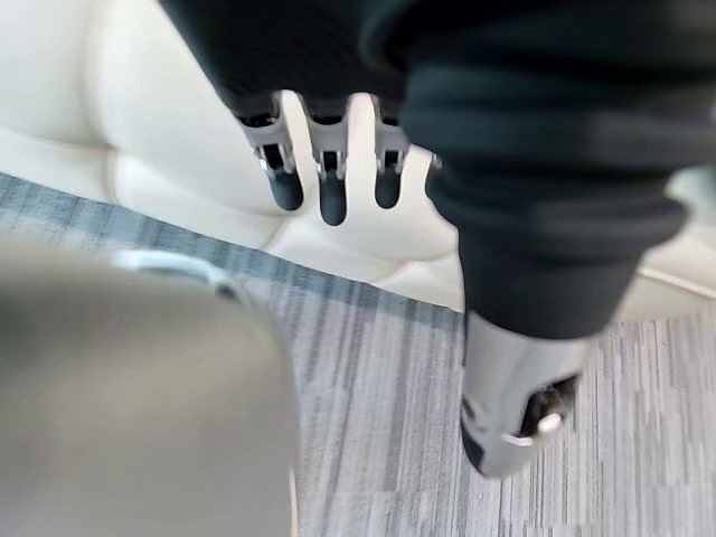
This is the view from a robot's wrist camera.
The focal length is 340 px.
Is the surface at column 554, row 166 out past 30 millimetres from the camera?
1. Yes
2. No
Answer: 1
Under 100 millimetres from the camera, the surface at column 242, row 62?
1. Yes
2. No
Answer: 1
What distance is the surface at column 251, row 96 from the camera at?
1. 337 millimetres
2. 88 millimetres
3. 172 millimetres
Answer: 2
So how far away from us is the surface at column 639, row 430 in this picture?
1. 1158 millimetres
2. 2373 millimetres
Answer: 1
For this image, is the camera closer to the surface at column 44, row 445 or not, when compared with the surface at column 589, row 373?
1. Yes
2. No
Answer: 1
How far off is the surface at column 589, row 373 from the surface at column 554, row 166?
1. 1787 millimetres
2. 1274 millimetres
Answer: 2
